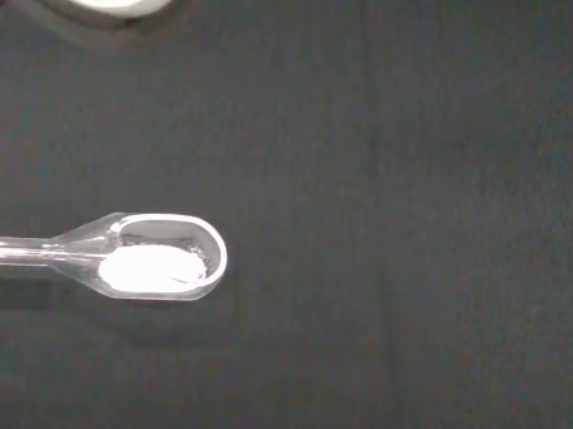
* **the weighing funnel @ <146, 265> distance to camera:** 0.325 m
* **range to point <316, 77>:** 0.402 m
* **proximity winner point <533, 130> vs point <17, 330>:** point <17, 330>
